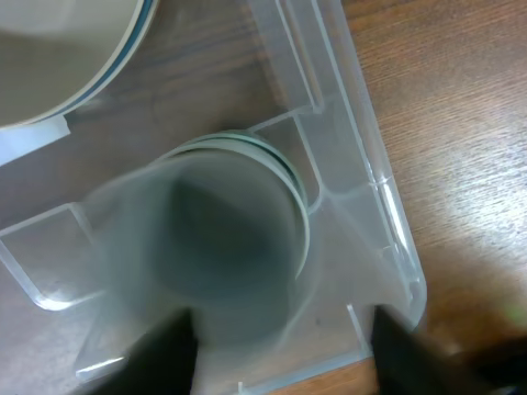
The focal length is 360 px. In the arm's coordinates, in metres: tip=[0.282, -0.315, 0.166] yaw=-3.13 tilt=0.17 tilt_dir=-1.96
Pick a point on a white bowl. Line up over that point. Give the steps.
White bowl: pixel (29, 51)
Spot straight below the gripper: (270, 174)
Error right in the image ≈ -0.138 m
Error up in the image ≈ 0.080 m
Image right, in the arm's axes = (cos(yaw), sin(yaw)) = (cos(-3.13), sin(-3.13)) = (-1.000, -0.012)
Image up, in the arm's axes = (-sin(yaw), cos(yaw)) = (0.012, -1.000)
Move = error right · image right + error up · image up = -0.138 · (-1.000, -0.012) + 0.080 · (0.012, -1.000) = (0.139, -0.078) m
Target = tip + move = (0.282, -0.315) + (0.139, -0.078) = (0.421, -0.393) m
Distance to move = √(0.139² + (-0.078)²) = 0.159 m
Already lined up (within 0.02 m)? 0.159 ≥ 0.02, so no
